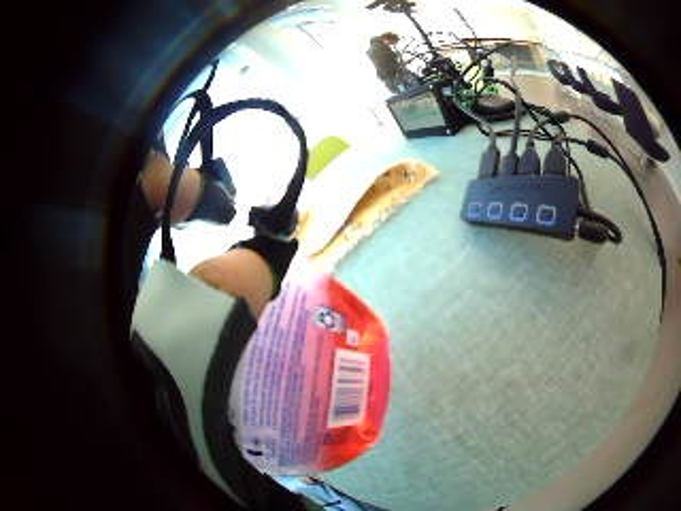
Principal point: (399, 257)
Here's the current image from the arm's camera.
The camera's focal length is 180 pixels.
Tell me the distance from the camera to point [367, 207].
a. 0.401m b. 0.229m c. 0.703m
b.
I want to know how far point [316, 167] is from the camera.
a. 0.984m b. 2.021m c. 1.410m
a.
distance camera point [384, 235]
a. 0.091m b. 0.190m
b.
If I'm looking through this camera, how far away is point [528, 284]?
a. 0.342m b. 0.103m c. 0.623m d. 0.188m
b.
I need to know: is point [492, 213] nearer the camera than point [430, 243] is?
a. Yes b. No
a.
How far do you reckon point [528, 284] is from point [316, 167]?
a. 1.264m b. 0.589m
a.
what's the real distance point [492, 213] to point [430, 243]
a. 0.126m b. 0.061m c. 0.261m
b.
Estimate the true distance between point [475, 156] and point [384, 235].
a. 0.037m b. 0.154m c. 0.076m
b.
